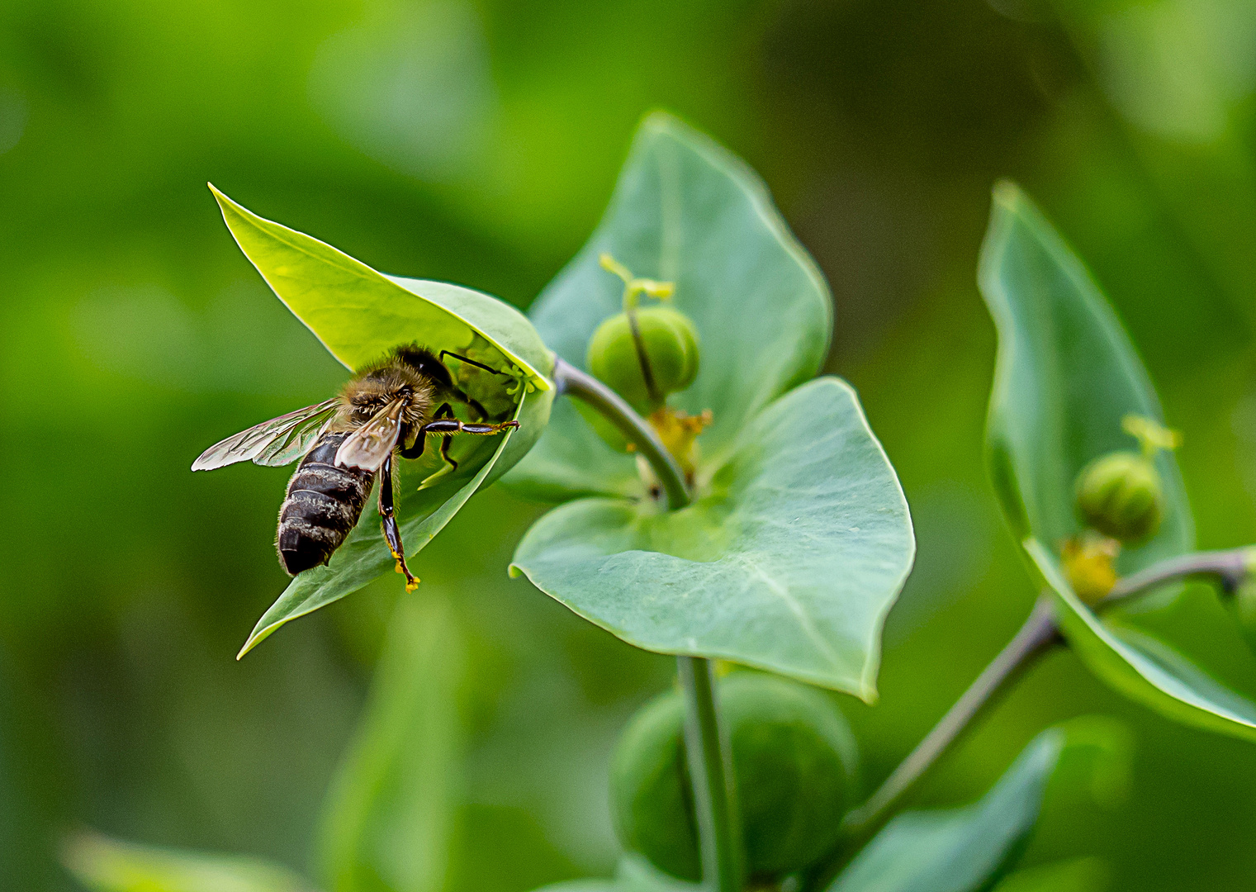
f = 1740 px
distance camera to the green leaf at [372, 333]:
8.6 centimeters
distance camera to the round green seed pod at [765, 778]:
9.2 centimeters
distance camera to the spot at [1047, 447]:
10.7 centimeters
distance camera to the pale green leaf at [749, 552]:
7.7 centimeters
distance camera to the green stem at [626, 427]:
8.4 centimeters
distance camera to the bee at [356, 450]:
8.3 centimeters
